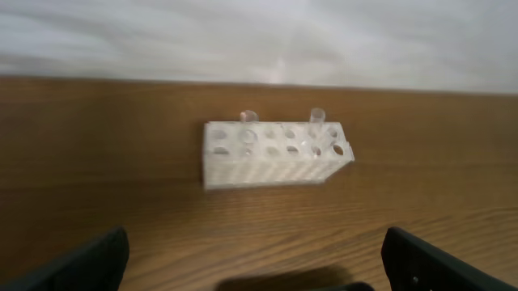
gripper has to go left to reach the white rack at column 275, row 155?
no
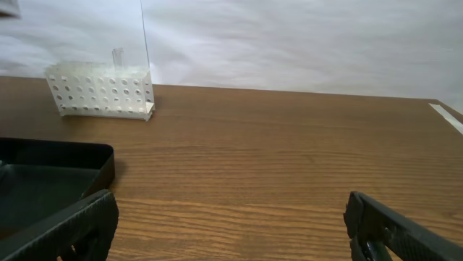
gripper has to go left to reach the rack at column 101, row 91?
yes
